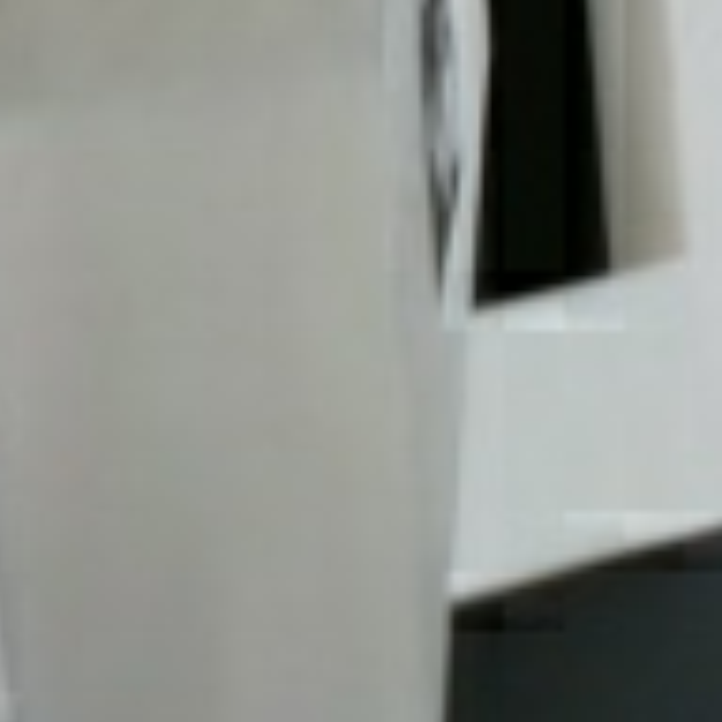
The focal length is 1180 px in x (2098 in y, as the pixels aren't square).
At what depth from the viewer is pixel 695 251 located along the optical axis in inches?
6.30

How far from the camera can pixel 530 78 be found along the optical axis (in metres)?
0.188

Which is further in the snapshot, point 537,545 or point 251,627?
point 537,545

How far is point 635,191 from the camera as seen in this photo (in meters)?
0.177

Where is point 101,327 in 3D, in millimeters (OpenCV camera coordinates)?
(-19, -1, 85)

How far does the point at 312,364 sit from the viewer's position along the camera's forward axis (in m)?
0.083

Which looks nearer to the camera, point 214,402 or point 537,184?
point 214,402

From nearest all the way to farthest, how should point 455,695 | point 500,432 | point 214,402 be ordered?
point 214,402
point 500,432
point 455,695

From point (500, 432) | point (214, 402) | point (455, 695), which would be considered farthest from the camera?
point (455, 695)

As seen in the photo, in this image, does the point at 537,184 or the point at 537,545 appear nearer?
the point at 537,545

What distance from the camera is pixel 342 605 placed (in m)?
0.088

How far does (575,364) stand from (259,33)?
8.4 cm

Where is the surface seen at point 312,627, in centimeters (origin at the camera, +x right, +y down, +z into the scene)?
(-0.4, 1.1, 8.8)

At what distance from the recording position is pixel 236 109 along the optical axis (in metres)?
0.079

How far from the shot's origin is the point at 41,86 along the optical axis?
0.272ft

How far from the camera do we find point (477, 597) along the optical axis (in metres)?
0.185

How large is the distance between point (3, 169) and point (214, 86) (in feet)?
0.052

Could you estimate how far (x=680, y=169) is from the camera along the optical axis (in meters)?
0.161

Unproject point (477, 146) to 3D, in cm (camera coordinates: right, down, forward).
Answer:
(1.2, -1.2, 11.7)

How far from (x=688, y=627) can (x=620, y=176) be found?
0.139 feet

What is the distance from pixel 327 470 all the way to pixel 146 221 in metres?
0.016

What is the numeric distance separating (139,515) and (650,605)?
0.120 m
